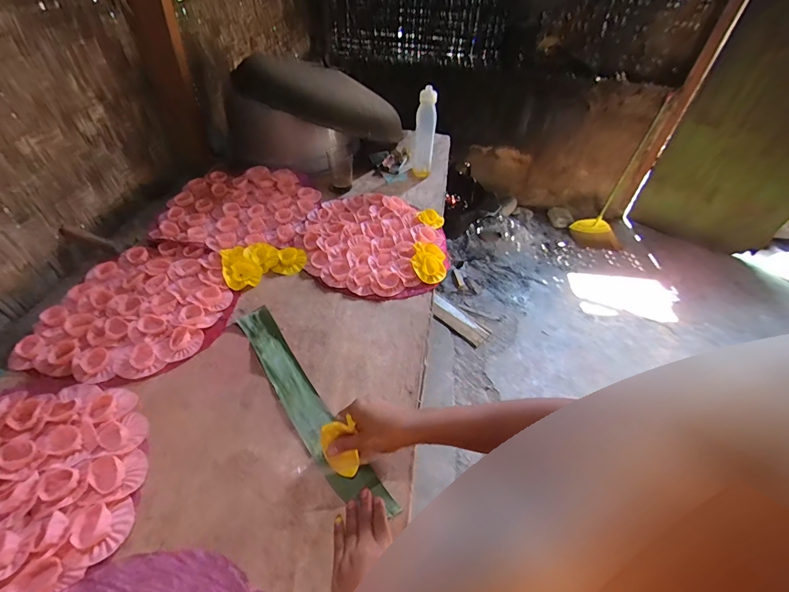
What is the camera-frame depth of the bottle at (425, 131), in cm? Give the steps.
Edges: (429, 84), (419, 178)
True size across the view ≈ 25.0 cm
Size in the image = sqrt((429 - 419)^2 + (178 - 84)^2) = 95 px
Focal length ≈ 380 px
Depth = focal length * true size / size in the image = 380 * 25.0 / 95 = 100.0 cm
